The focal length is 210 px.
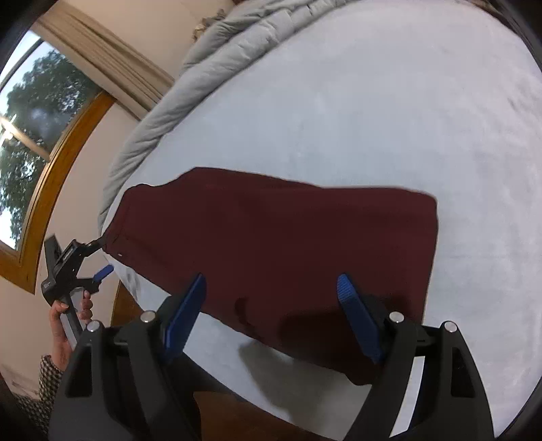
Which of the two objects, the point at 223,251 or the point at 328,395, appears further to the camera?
the point at 223,251

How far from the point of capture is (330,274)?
0.165 m

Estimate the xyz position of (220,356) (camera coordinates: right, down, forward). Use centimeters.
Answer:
(-6.5, 16.7, 22.0)

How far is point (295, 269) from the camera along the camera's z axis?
182 millimetres

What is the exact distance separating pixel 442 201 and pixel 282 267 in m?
0.176

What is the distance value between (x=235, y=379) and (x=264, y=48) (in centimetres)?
90.6

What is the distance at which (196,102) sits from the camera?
0.621 m

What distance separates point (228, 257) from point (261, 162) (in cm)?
16.8

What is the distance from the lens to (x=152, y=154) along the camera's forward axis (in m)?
0.640

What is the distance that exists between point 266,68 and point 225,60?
184mm

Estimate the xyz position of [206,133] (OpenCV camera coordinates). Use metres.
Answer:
(-0.169, -0.233, 0.484)

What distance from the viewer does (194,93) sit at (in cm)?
58.3

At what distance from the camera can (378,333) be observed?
6.5 centimetres

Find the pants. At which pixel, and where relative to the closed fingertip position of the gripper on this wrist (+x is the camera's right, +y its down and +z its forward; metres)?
(271, 237), offset (-0.002, -0.022, 0.080)

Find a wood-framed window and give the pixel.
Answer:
[27, 136]

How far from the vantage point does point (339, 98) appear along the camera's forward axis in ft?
0.961

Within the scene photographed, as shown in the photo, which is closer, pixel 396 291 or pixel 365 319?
pixel 365 319

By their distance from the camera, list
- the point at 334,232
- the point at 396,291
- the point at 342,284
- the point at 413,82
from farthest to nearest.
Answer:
the point at 413,82 > the point at 334,232 > the point at 396,291 > the point at 342,284

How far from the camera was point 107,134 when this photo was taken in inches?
36.35

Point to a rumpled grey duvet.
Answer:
(237, 44)

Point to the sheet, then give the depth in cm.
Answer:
(373, 102), 25.2 cm
